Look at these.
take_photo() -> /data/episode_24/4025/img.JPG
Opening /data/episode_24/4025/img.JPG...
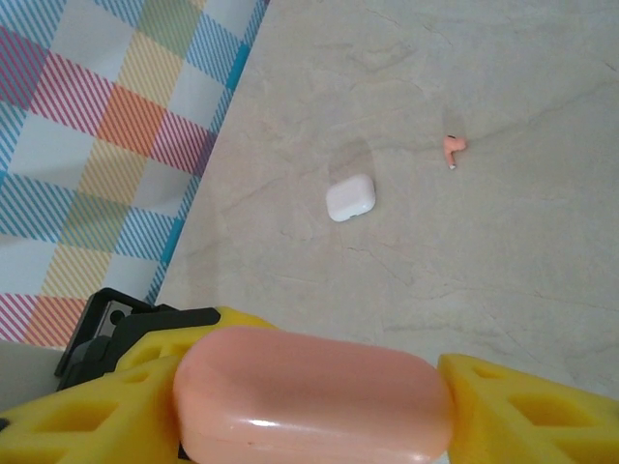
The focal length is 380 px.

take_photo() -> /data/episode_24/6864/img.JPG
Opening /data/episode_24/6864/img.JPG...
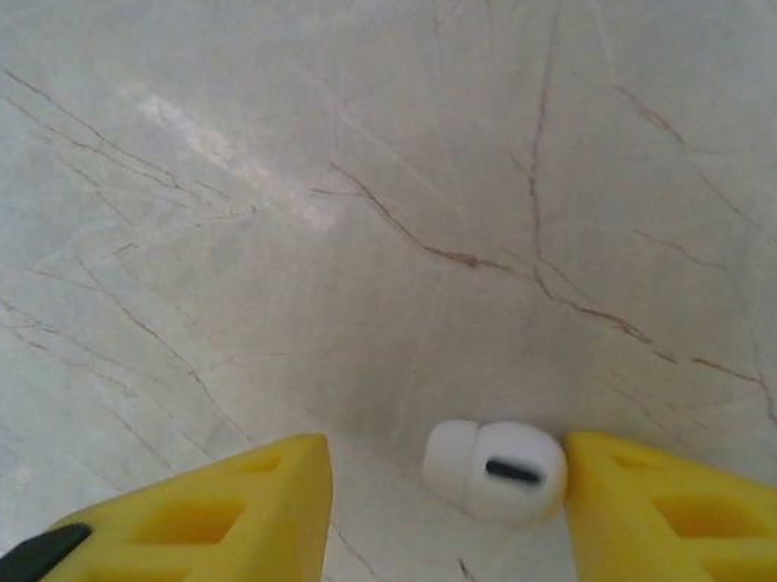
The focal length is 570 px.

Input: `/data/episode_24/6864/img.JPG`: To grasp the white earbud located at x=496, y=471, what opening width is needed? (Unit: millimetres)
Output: That'd be about 14 mm.
